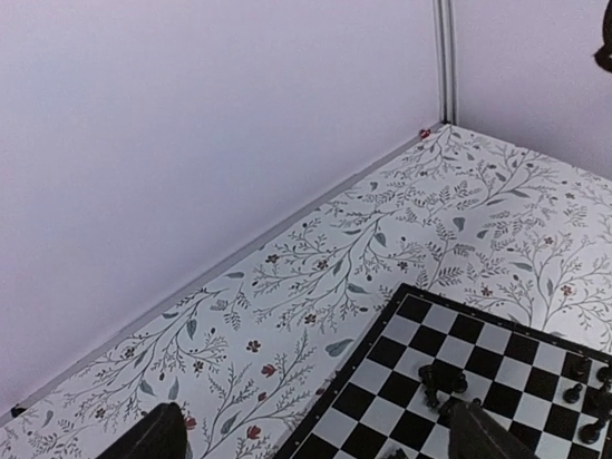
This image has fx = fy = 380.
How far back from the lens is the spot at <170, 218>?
49.1 centimeters
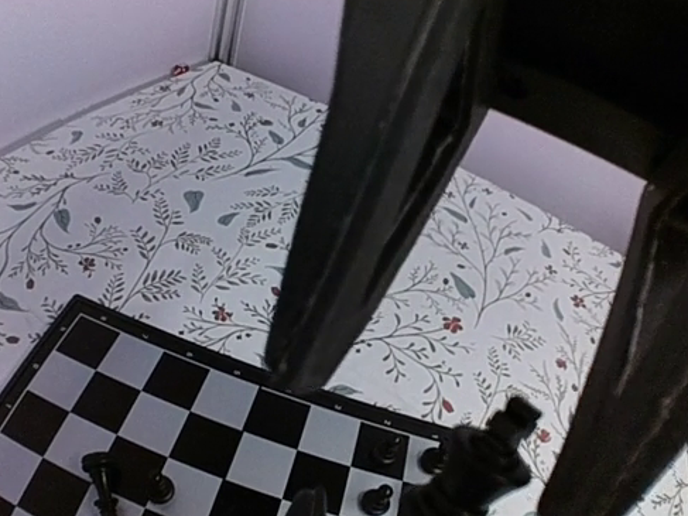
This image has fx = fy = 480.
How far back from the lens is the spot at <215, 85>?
59.1 centimeters
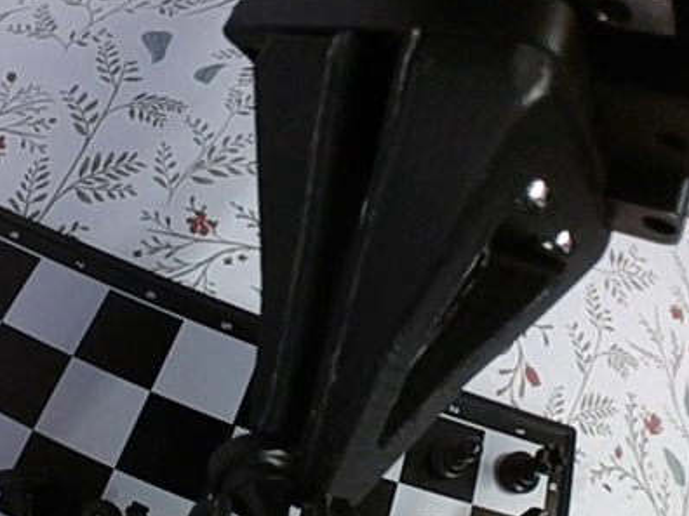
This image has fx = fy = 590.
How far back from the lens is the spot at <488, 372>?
26.5 centimeters
